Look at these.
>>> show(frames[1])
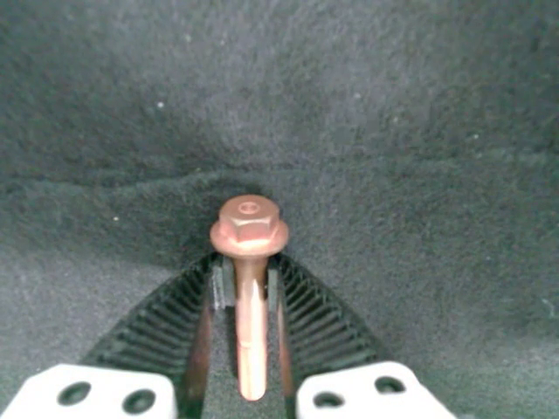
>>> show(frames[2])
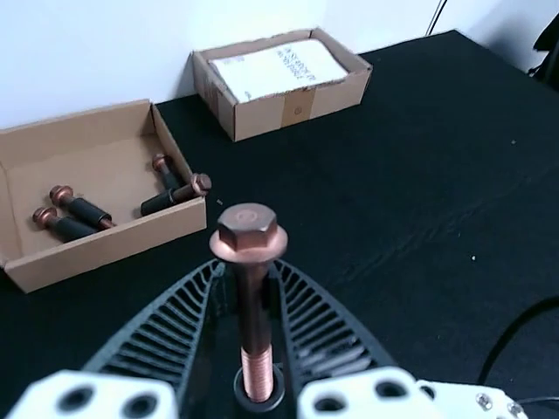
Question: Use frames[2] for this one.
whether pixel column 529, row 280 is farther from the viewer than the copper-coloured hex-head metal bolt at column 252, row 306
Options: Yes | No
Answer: Yes

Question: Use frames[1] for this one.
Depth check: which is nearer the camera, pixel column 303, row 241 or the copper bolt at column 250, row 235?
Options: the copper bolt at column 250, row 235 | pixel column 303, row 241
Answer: the copper bolt at column 250, row 235

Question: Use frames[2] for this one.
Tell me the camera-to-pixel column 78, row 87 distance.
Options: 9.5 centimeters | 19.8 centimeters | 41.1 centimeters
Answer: 41.1 centimeters

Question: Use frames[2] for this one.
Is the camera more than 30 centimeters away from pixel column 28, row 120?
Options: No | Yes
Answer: Yes

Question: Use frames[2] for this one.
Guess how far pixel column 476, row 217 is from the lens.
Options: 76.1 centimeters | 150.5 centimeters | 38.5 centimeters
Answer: 38.5 centimeters

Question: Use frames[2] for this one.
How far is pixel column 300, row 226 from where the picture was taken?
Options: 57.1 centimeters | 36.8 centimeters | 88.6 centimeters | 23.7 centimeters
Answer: 36.8 centimeters

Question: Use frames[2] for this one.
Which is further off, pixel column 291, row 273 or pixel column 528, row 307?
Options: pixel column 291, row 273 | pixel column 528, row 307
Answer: pixel column 528, row 307

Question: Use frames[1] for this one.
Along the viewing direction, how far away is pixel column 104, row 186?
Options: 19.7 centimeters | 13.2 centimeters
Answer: 13.2 centimeters

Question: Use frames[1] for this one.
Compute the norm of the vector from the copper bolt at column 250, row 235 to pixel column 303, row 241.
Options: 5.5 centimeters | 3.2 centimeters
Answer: 3.2 centimeters

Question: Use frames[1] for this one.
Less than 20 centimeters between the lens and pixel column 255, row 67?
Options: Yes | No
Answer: Yes

